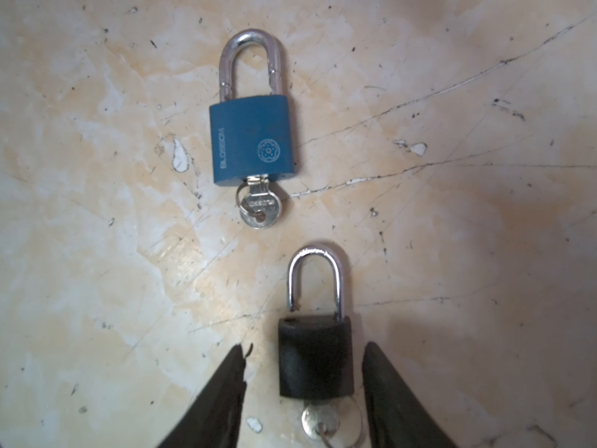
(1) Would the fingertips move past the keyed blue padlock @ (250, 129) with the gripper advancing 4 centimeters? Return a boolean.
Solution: False
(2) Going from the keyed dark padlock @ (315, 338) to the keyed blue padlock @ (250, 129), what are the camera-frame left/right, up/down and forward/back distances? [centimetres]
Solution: 2.8 centimeters left; 8.4 centimeters up; 0.8 centimeters forward
